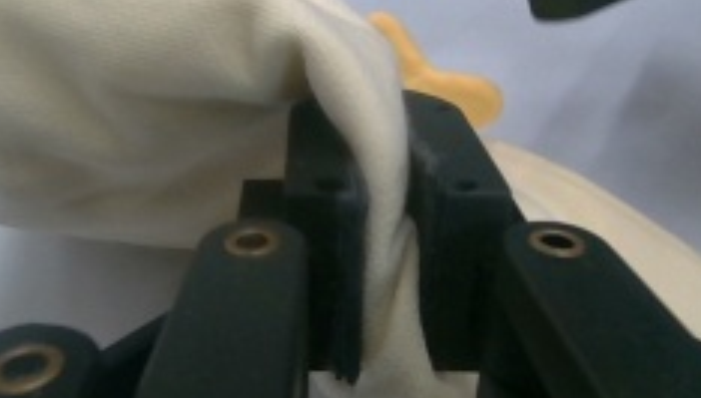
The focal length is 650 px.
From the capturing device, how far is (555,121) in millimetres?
250

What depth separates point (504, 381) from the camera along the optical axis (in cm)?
8.6

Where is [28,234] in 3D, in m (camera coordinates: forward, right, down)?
(0.179, -0.091, 0.010)

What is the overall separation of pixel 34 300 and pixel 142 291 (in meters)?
0.028

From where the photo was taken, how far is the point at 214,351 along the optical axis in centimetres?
6.1

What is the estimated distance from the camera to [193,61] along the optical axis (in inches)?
3.88

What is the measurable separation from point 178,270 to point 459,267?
11.2cm

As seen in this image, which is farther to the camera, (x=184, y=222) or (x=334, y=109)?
(x=184, y=222)

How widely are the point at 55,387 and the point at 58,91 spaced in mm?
62

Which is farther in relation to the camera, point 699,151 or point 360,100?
point 699,151

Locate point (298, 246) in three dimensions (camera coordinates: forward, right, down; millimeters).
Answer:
(79, -6, 6)

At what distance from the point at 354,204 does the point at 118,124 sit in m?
0.048

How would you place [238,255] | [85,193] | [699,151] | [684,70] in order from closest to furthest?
[238,255]
[85,193]
[699,151]
[684,70]

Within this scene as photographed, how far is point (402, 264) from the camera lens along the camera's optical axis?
0.333 ft

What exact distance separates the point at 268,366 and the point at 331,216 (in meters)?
0.030

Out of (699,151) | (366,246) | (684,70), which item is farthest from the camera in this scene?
(684,70)

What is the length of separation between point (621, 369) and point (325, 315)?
0.138 ft

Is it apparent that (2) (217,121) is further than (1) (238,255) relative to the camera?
Yes

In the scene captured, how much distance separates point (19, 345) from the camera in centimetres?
6.5

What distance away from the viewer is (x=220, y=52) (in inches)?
3.86

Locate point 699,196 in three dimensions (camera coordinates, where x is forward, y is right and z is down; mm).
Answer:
(242, 127, -1)

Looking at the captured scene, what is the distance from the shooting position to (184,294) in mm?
69

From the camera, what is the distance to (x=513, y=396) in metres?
0.084
